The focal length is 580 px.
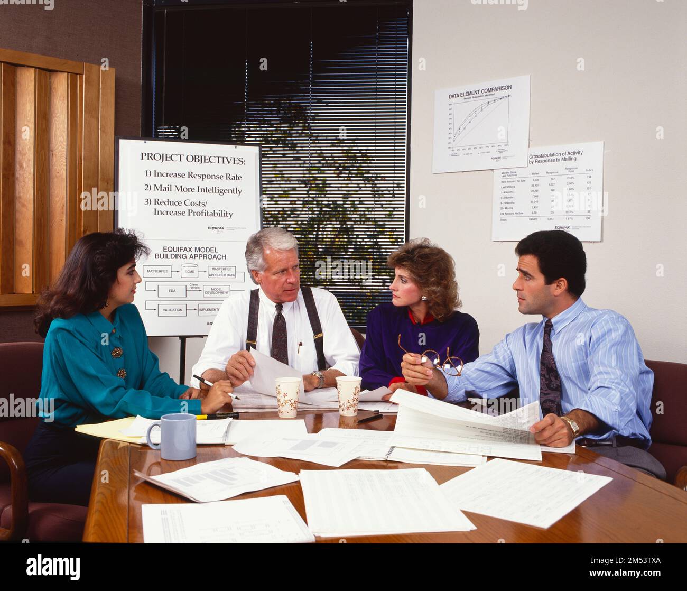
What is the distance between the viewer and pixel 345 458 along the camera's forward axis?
4.29 ft

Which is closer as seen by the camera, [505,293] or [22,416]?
[22,416]

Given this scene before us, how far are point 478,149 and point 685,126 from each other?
940 millimetres

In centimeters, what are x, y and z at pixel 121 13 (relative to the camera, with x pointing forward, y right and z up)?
(336, -128, 163)

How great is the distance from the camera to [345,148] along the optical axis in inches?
134

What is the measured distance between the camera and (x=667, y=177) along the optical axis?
2607 mm

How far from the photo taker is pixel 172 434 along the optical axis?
51.5 inches

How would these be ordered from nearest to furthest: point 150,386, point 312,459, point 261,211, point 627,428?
point 312,459 < point 627,428 < point 150,386 < point 261,211

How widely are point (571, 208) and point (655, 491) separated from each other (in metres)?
1.90

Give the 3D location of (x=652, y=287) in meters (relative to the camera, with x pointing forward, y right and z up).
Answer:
(2.66, 1.41, 0.04)

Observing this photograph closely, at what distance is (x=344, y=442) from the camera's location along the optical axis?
1448 mm

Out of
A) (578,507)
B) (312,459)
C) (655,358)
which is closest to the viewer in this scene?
(578,507)

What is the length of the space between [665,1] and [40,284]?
3.35m

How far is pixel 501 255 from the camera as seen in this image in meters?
3.04

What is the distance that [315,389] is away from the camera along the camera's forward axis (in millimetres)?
2314

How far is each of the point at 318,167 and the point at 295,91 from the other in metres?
0.48

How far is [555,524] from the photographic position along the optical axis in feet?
3.21

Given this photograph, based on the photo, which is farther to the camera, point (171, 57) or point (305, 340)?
point (171, 57)

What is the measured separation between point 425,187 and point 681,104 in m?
1.25

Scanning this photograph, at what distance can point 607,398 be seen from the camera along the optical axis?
5.76 ft

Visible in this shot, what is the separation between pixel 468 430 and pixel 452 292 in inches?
43.8

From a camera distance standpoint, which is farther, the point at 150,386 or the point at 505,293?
the point at 505,293

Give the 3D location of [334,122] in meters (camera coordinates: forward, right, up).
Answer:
(3.43, -0.05, 1.02)
